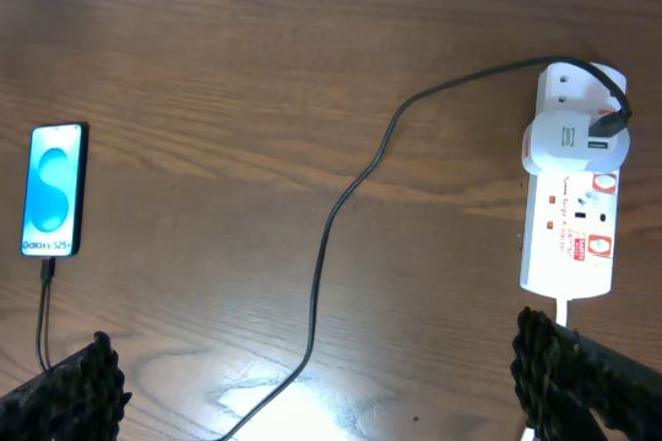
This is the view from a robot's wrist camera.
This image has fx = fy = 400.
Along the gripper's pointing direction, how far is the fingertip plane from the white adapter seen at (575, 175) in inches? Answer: 9.9 in
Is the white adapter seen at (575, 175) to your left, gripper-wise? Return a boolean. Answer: false
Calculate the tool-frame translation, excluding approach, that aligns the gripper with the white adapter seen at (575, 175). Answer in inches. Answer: right: 9.0 in, then down: 1.4 in
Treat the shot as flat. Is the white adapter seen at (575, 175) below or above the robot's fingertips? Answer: above
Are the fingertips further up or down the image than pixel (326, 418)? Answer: up
